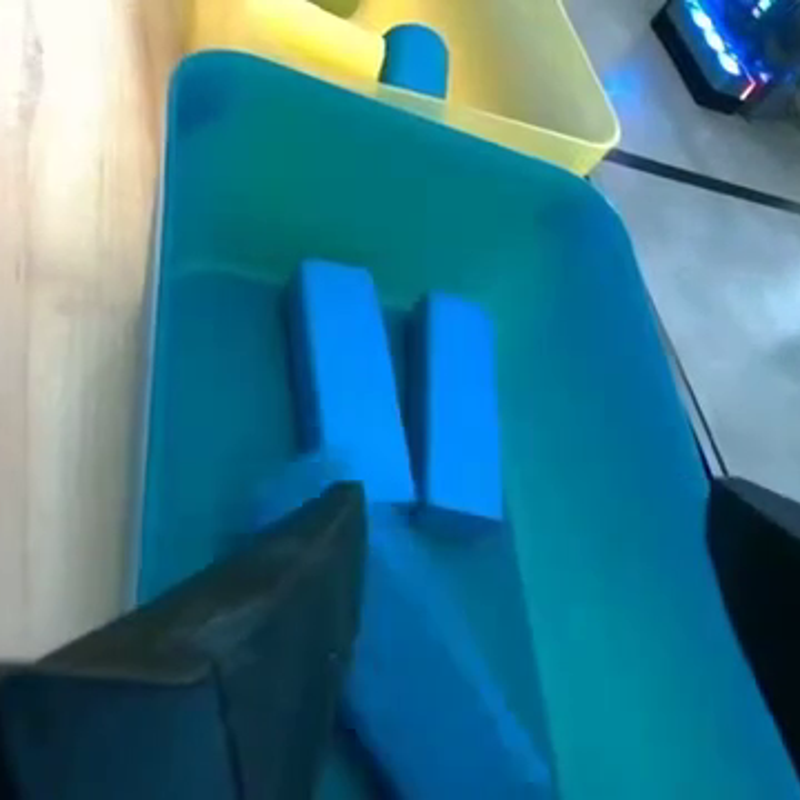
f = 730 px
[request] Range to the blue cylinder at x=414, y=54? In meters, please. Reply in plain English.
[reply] The z-distance from the camera to the blue cylinder at x=414, y=54 is 0.265 m.
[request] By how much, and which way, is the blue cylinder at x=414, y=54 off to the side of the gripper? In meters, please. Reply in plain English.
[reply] Centering the tool tip on the blue cylinder at x=414, y=54 calls for a sideways translation of 0.028 m to the left.
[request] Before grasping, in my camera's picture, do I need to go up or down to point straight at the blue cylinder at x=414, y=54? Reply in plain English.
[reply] In the camera picture, the jaws need to travel toward the blue cylinder at x=414, y=54 by going up.
